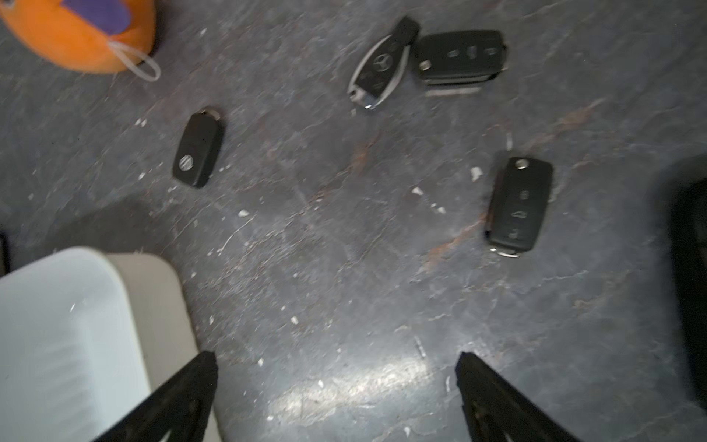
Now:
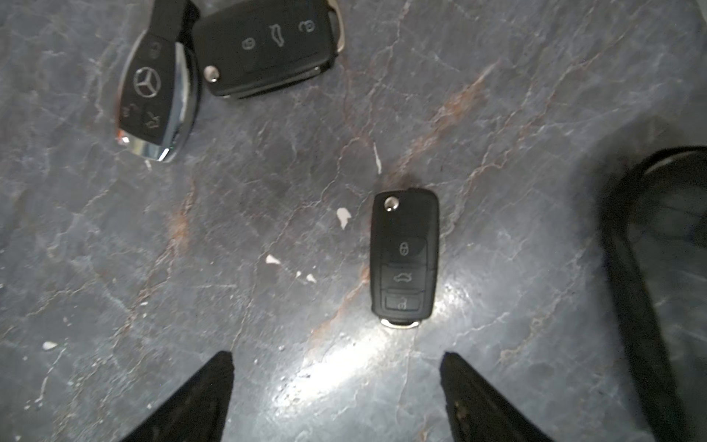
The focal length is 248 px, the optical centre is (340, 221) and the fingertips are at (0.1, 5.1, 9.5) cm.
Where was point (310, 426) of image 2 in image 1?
[409, 322]
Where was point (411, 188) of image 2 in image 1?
[535, 159]
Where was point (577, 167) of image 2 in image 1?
[656, 176]
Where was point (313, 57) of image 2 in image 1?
[489, 68]
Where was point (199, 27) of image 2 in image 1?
[424, 39]
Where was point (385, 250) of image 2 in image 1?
[510, 193]
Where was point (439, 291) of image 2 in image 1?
[539, 238]
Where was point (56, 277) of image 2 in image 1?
[266, 170]
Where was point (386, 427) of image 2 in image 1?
[471, 339]
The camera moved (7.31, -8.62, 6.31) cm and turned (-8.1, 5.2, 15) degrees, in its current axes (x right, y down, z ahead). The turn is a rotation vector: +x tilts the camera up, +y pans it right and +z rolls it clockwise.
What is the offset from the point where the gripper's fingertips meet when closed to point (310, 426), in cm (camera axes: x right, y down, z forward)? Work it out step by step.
In image 1: (409, 322)
Lens distortion: small
With the camera's turn undone = (409, 322) rotated by (8.1, -5.2, -15) degrees = (401, 265)
Shift in y = 265 - 426 = -161 px
Pixels from centre = 265 - 221 = 44 px
Depth = (focal length · move down - pixels from centre · move ahead) / shift = (248 · (-8.62) - 44 · 6.31) / (-161) = (-2137.76 - 277.64) / (-161) = -2415.4 / (-161) = 15.0 cm
Right of the camera ≈ -1.8 cm
Down from the camera ≈ 11.6 cm
Offset = (right, down, depth) - fingertips = (-1.8, 11.6, 15.0) - (0.1, 5.1, 9.5) = (-1.9, 6.5, 5.5) cm
Is that point where the fingertips would close? no
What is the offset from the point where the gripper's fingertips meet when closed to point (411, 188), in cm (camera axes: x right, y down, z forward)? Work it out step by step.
In image 1: (535, 159)
Lens distortion: small
With the camera's turn undone = (535, 159) rotated by (8.1, -5.2, -15) degrees = (485, 79)
Shift in y = 79 - 188 = -109 px
Pixels from centre = 79 - 221 = -142 px
Depth = (focal length · move down - pixels from centre · move ahead) / shift = (248 · (-8.62) - (-142) · 6.31) / (-109) = (-2137.76 - (-896.02)) / (-109) = -1241.74 / (-109) = 11.4 cm
Right of the camera = (x - centre x) · depth / focal length = (411 - 340) · 11.4 / 248 = 3.3 cm
Down from the camera = (y - centre y) · depth / focal length = (188 - 221) · 11.4 / 248 = -1.5 cm
Offset = (right, down, depth) - fingertips = (3.3, -1.5, 11.4) - (0.1, 5.1, 9.5) = (3.2, -6.6, 1.9) cm
Is that point where the fingertips would close? no
